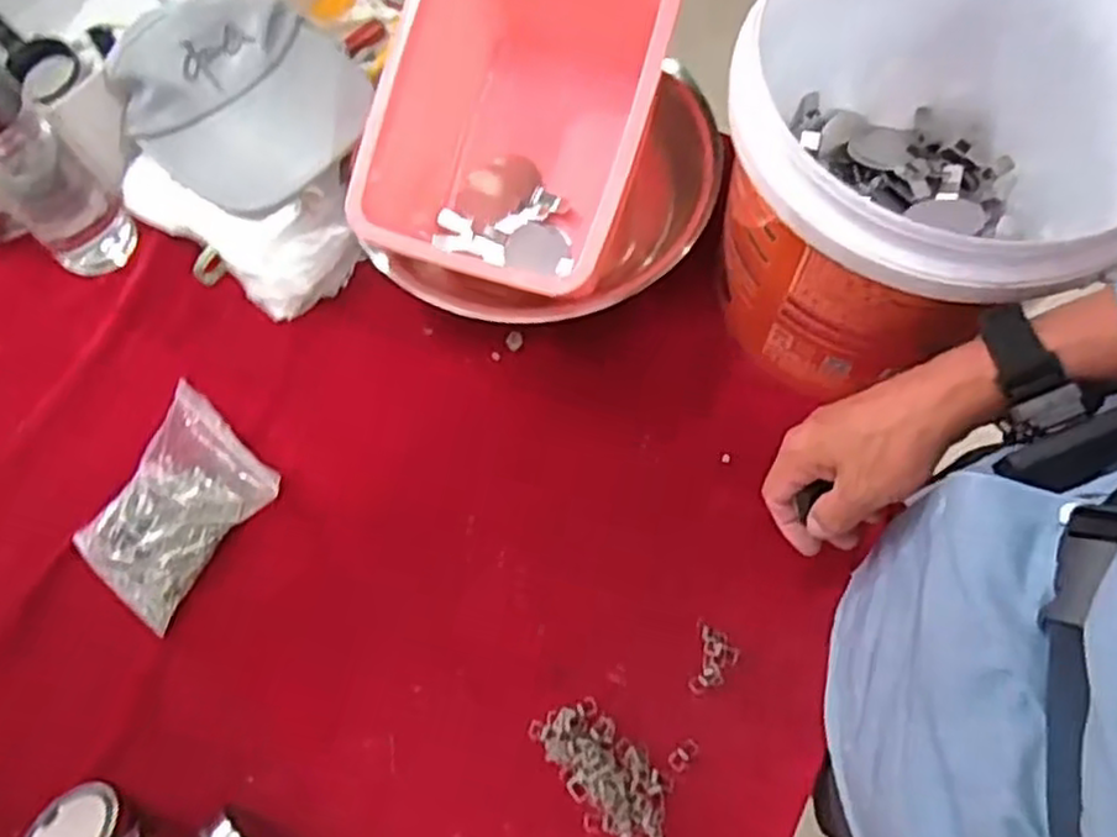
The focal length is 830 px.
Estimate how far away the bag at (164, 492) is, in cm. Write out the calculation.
Endpoints: (233, 430), (107, 586)
True size ≈ 14.9 cm
Size in pixels = √((233 − 107)² + (586 − 430)²) = 201 px
Depth = focal length × true size / size in pixels = 830 × 14.9 / 201 = 61.5 cm
